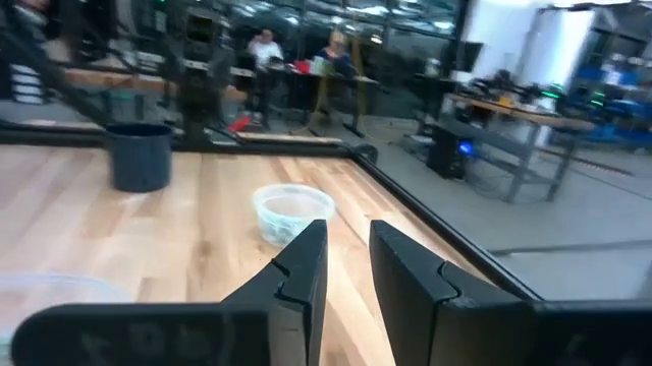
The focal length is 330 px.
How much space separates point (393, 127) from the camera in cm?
453.6

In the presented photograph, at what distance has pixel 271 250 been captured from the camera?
415mm

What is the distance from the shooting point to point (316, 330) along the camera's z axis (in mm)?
75

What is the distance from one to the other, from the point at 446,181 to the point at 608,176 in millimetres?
2580

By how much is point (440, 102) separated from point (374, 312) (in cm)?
372.4

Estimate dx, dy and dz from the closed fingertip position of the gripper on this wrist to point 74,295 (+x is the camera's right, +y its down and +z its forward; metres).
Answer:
(-0.240, 0.087, 0.195)

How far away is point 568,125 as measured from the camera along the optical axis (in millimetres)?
2705

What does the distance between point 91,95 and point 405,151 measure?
3.151 meters

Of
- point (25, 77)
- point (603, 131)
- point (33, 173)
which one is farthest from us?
point (603, 131)

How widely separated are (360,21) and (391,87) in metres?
0.892

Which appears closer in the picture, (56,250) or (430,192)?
(56,250)

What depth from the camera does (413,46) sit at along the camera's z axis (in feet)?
13.589

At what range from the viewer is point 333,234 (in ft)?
1.558

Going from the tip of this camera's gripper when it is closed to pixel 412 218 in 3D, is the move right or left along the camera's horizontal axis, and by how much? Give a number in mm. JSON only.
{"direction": "right", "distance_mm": 138}

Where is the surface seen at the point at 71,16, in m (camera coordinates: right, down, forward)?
(-1.102, -0.721, 1.446)

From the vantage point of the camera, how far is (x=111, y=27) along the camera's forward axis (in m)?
1.809

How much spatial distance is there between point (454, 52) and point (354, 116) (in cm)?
125.9

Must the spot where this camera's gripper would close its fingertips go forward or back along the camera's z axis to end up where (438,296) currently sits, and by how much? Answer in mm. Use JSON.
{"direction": "back", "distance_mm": 49}

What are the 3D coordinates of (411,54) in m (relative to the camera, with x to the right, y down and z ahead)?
(1.096, -1.598, 4.178)

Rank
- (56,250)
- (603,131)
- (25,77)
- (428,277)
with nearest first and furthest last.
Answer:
(428,277)
(56,250)
(25,77)
(603,131)

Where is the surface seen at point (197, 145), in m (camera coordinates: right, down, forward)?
(-0.263, -0.074, 0.691)

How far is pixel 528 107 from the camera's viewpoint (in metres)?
2.870

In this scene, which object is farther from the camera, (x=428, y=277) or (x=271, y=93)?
(x=271, y=93)

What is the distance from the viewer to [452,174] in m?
3.221

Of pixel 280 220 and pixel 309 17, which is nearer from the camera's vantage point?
pixel 280 220

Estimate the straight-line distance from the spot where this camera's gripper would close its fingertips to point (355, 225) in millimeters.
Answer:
406

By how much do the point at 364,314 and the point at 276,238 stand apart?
0.145 metres
